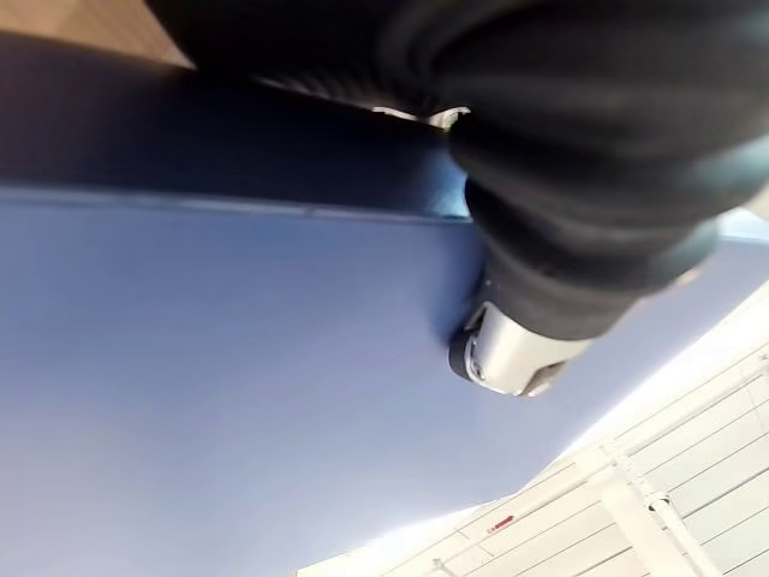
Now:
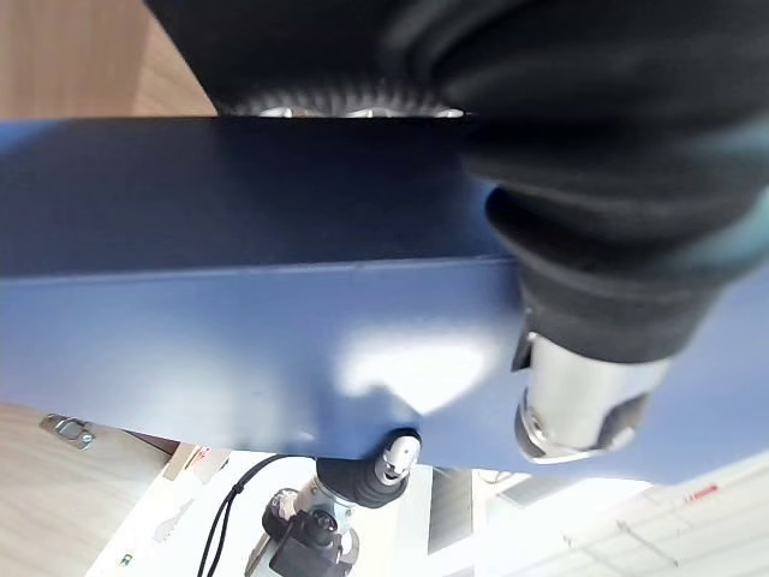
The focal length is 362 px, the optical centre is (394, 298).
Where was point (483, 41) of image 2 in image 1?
on the gripper
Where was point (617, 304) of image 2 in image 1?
on the gripper
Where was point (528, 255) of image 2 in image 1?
on the gripper
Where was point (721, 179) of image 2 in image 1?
on the gripper
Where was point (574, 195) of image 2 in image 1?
on the gripper
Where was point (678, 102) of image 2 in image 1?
on the gripper
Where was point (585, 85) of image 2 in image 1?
on the gripper
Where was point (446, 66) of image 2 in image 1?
on the gripper
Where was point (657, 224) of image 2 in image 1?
on the gripper
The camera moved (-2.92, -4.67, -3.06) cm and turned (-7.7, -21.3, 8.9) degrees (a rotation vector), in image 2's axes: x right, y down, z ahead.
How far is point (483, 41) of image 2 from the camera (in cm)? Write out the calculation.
Same point in image 1: it moves with the camera, so can't triangulate
Depth ~ 4.7 cm
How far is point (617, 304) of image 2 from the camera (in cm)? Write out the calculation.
Same point in image 1: it moves with the camera, so can't triangulate
Depth ~ 5.5 cm
